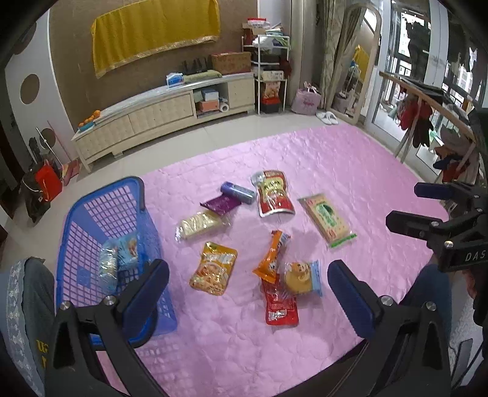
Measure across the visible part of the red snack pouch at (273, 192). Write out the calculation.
Real span ≈ 6.0 cm
Edge pixels: (258, 197), (285, 190)
Span in pixels = √((285 - 258)² + (197 - 190)²) = 28 px
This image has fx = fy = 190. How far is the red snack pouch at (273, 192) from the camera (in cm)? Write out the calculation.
Distance = focal length × real span / span in pixels = 190 × 6.0 / 28 = 40.7 cm
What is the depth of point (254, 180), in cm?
44.4
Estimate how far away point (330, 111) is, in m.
1.812
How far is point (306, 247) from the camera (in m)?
0.331
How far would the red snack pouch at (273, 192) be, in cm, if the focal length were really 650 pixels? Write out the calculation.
Distance = focal length × real span / span in pixels = 650 × 6.0 / 28 = 139.3 cm
